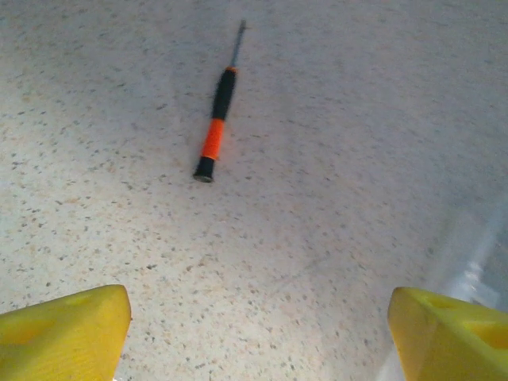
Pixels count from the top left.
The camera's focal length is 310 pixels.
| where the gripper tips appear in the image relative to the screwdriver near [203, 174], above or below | Below |
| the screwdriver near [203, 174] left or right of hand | Left |
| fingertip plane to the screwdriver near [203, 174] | 137 millimetres |
